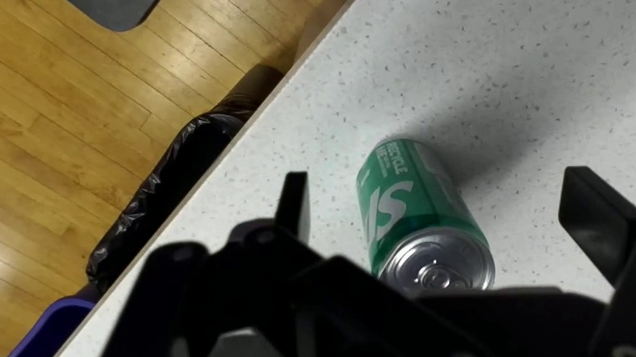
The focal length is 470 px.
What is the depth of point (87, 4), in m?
0.334
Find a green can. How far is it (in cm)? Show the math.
Location: (413, 191)
Endpoints: (363, 228), (467, 207)
Size in the image = sqrt((467 - 363)^2 + (228 - 207)^2) = 106 px
Real size ≈ 5.3 cm
Depth = focal length * real size / size in the image = 470 * 5.3 / 106 = 23.5 cm
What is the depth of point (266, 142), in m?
0.296
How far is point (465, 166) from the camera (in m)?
0.308
